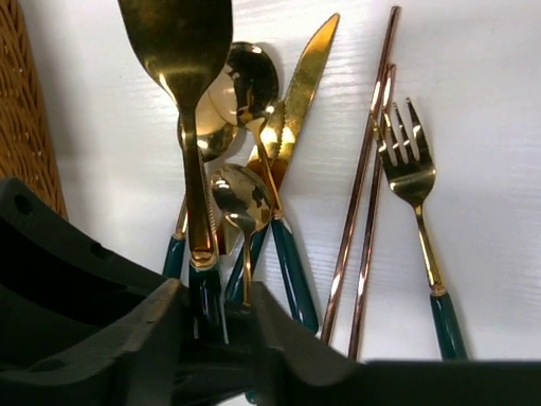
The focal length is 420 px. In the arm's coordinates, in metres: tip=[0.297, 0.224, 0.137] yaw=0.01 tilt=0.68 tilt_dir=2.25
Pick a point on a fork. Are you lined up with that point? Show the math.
Fork: pixel (179, 49)
Spot straight below the gripper: (214, 289)
Error right in the picture ≈ -0.016 m
Error up in the picture ≈ 0.080 m
Picture right, in the arm's axes = (cos(yaw), sin(yaw)) = (cos(0.01), sin(0.01)) = (1.000, 0.010)
Picture up, in the arm's axes = (-sin(yaw), cos(yaw)) = (-0.010, 1.000)
Move = error right × picture right + error up × picture up = -0.016 × (1.000, 0.010) + 0.080 × (-0.010, 1.000) = (-0.017, 0.080) m
Target = tip + move = (0.297, 0.224) + (-0.017, 0.080) = (0.280, 0.304) m
Length of the move = √((-0.017)² + 0.080²) = 0.082 m
Lined up (within 0.02 m)? 0.082 ≥ 0.02, so no
